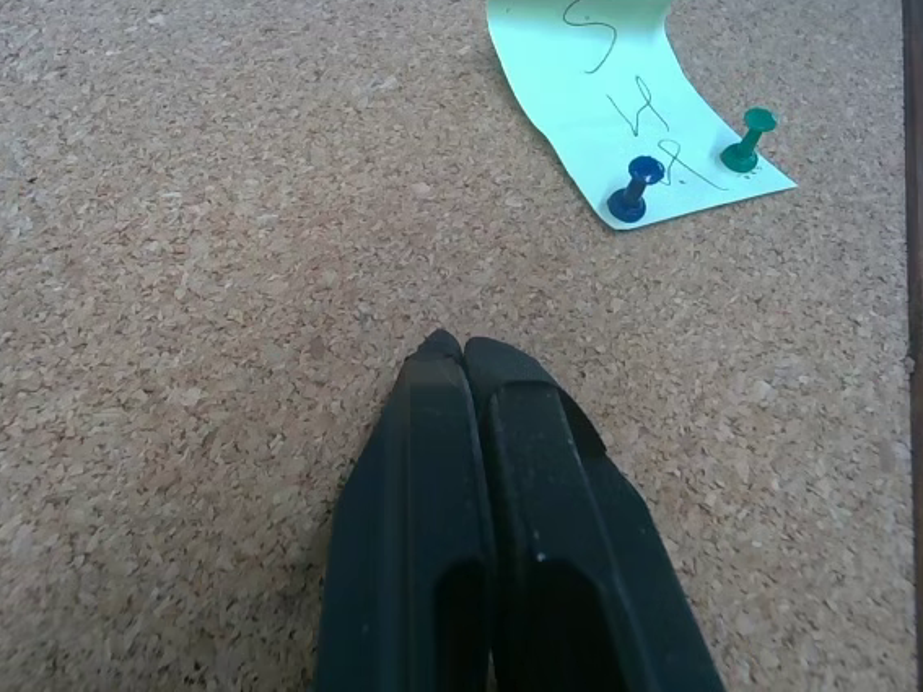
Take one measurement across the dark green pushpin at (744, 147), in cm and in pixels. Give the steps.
Physical span ~ 1.4 cm
Edges: (734, 169), (764, 108)
Span in the image = sqrt((764 - 734)**2 + (169 - 108)**2) = 68 px
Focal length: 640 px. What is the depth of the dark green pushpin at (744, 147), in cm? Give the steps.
Depth = focal length * physical span / span in the image = 640 * 1.4 / 68 = 13.2 cm
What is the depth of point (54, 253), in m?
0.113
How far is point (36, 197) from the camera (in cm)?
12.0
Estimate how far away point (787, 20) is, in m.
0.191
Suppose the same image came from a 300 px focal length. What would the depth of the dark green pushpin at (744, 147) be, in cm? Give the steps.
Depth = focal length * physical span / span in the image = 300 * 1.4 / 68 = 6.2 cm
